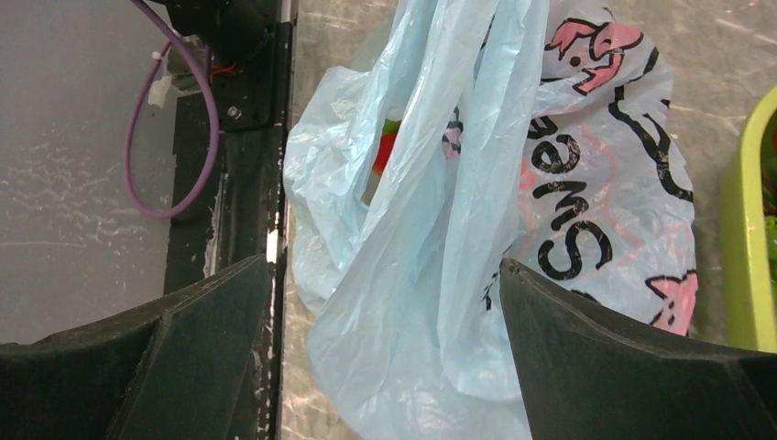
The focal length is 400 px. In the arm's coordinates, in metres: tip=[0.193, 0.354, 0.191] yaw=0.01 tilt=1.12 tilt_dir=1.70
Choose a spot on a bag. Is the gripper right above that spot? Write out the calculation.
Bag: pixel (567, 197)
Going straight down, the gripper lands at: (443, 293)
Gap right in the picture ≈ 0.078 m
Gap up in the picture ≈ 0.040 m
Picture right, in the arm's axes = (cos(yaw), sin(yaw)) = (cos(0.01), sin(0.01)) = (1.000, 0.010)
Picture up, in the arm's axes = (-sin(yaw), cos(yaw)) = (-0.010, 1.000)
Move = gap right × picture right + gap up × picture up = 0.078 × (1.000, 0.010) + 0.040 × (-0.010, 1.000) = (0.078, 0.041) m
Goal = tip + move = (0.193, 0.354) + (0.078, 0.041) = (0.271, 0.395) m
Length of the move = √(0.078² + 0.041²) = 0.088 m
Lined up (within 0.02 m)? 0.088 ≥ 0.02, so no
